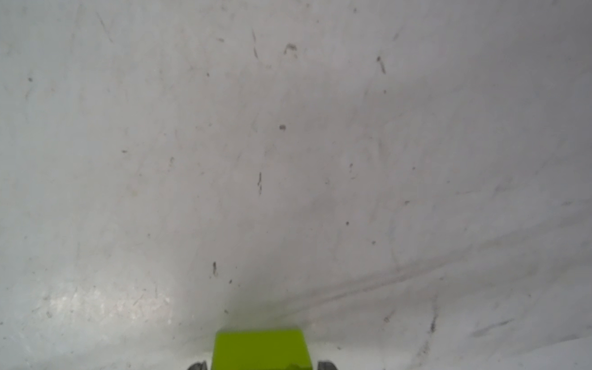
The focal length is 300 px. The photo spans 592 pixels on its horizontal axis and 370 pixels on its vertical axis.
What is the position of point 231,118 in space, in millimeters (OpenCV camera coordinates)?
(-20, -19, 94)

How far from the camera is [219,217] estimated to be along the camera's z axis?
97 mm

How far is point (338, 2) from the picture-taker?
0.10 m

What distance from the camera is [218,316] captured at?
102 millimetres

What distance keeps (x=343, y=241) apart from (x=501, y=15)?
8.2cm

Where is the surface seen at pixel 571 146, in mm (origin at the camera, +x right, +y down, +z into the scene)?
(93, -12, 115)

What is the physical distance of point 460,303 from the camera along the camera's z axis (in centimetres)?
11.7

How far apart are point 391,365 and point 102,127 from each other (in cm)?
12.8

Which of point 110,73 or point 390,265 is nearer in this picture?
point 110,73

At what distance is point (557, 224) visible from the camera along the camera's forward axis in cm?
11.8

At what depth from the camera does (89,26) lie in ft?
0.27

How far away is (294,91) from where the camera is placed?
9.6cm

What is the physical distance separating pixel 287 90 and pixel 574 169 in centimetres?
10.4

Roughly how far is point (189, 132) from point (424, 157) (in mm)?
77

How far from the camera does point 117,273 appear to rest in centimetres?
9.3

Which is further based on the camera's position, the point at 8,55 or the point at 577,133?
the point at 577,133

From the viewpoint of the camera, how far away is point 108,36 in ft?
0.28

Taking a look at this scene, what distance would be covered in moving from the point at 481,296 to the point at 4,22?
0.575 ft

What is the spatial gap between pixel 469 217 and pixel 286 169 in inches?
2.64

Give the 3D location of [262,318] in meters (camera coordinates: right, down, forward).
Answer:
(-0.012, 0.045, 0.104)
